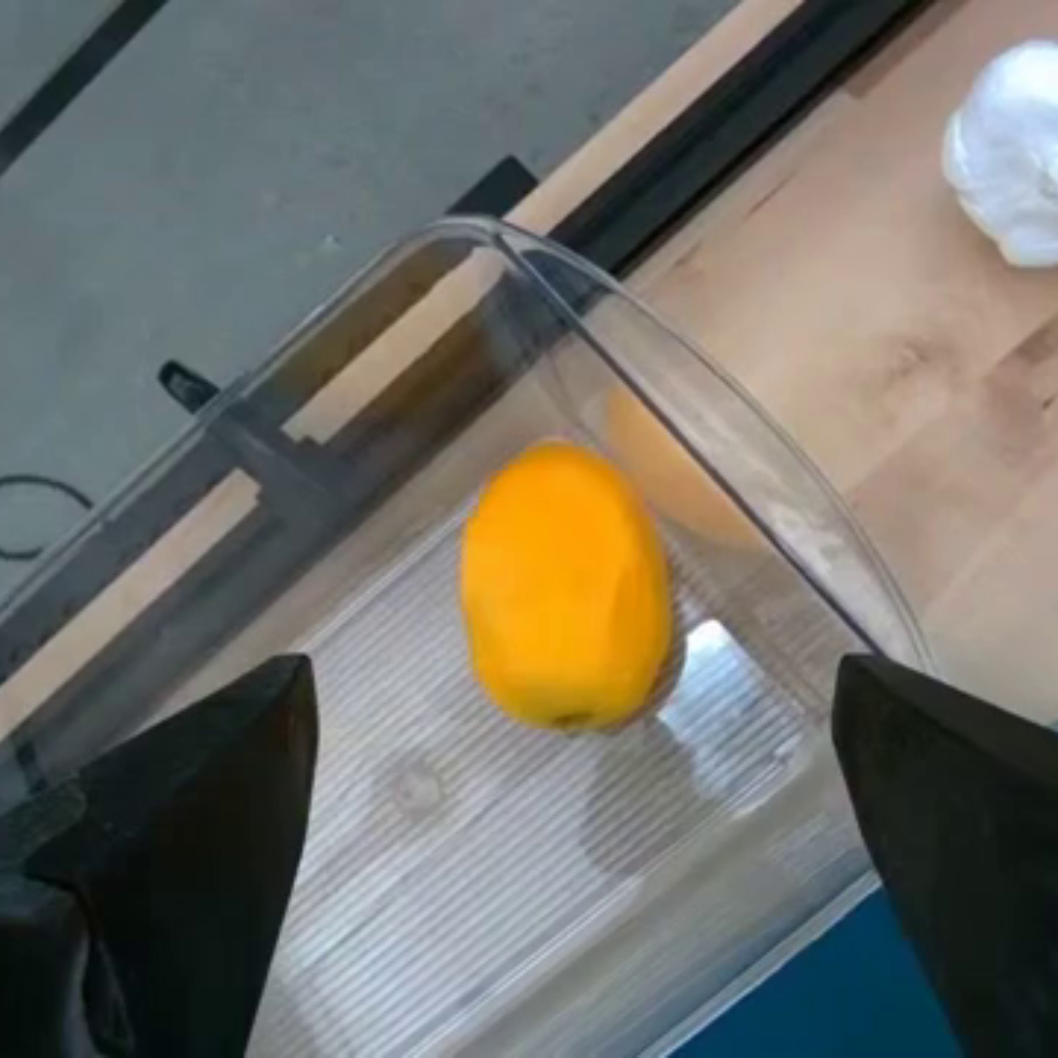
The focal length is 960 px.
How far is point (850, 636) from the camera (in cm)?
17.0
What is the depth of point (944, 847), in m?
0.084
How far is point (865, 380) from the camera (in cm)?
27.3
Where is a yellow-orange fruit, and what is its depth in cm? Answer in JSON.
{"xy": [568, 592], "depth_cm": 22.8}
